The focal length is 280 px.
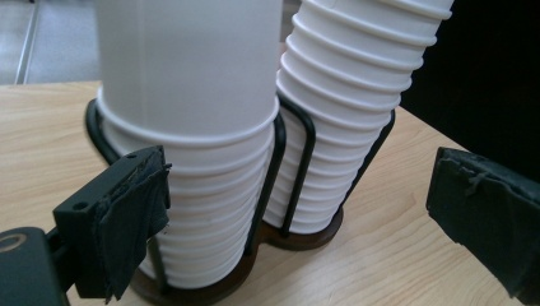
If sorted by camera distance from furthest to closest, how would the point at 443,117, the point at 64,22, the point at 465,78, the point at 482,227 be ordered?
the point at 64,22 > the point at 443,117 > the point at 465,78 > the point at 482,227

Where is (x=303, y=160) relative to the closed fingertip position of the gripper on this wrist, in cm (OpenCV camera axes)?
(1.3, -0.3, 7.2)

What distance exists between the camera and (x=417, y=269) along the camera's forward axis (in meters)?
0.251

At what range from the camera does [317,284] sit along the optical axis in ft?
0.726

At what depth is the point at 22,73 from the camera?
1.531 m

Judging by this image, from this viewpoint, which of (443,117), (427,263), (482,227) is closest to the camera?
(482,227)

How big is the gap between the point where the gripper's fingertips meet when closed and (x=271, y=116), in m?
0.035

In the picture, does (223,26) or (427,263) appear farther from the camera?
(427,263)

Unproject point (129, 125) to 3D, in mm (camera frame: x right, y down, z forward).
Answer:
(-56, -11, 110)

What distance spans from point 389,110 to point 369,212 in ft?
0.506

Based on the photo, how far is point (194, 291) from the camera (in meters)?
0.188

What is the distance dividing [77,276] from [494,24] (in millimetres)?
1260

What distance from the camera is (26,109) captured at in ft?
1.048

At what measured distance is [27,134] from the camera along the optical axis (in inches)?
11.37

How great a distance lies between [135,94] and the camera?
0.102 m

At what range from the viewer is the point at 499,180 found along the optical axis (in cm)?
6.9

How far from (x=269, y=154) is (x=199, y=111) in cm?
6.5

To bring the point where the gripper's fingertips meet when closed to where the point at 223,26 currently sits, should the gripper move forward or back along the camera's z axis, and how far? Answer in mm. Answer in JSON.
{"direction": "back", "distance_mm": 20}

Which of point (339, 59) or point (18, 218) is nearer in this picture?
point (339, 59)

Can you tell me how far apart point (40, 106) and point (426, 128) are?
572 mm

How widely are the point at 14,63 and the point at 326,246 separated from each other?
83.93 inches

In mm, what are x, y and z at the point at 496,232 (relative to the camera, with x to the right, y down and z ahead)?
(58, 20, 70)

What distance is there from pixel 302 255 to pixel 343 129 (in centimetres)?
12.4

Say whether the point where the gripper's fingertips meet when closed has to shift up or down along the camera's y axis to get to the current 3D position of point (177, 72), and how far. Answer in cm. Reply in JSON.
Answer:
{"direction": "up", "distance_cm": 3.6}

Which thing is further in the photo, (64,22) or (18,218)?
(64,22)

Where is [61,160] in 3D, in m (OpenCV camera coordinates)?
(-0.205, 0.007, 0.270)

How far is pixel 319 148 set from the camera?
0.185 m
